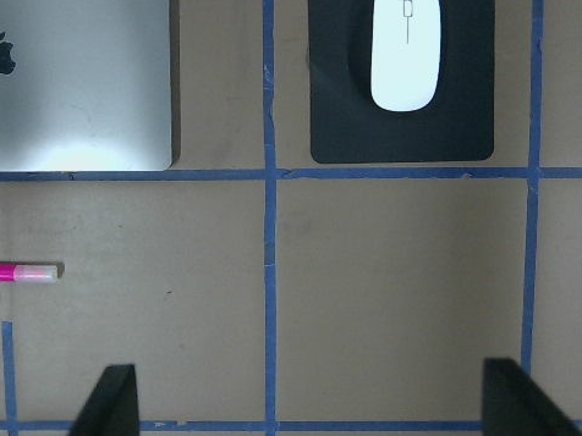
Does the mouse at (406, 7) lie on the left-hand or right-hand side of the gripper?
Right
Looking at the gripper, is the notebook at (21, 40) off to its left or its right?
Left
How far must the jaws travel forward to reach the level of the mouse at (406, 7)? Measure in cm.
34.4 centimeters
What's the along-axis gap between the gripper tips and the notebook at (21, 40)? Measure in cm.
35.9 centimeters
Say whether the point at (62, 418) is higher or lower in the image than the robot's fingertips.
Lower
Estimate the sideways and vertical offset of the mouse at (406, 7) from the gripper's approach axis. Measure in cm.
10.8 centimeters to the right, 15.9 centimeters up
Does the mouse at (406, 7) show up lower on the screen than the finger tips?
No
